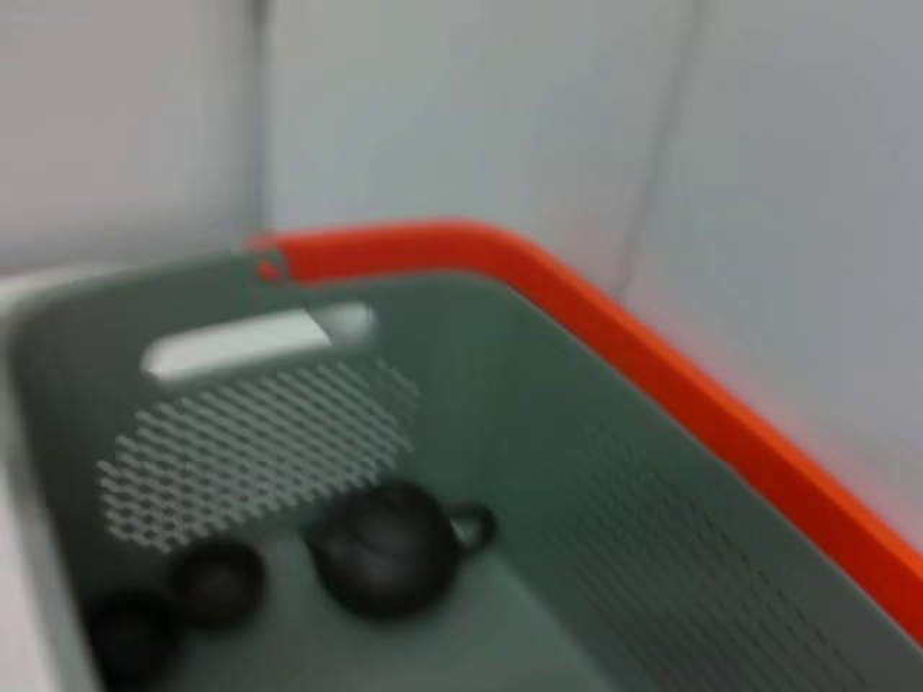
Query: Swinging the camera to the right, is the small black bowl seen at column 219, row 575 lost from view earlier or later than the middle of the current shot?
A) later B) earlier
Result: B)
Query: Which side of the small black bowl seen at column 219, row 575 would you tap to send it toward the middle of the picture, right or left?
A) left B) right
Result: A)
